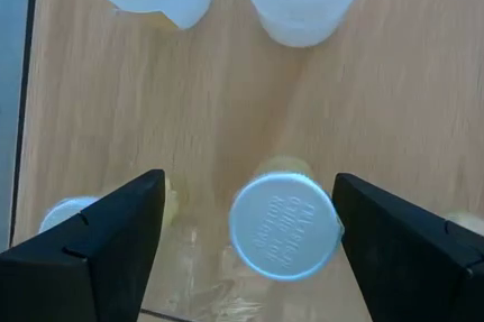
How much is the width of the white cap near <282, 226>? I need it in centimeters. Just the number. 2.7
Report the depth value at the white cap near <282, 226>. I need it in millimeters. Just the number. 89
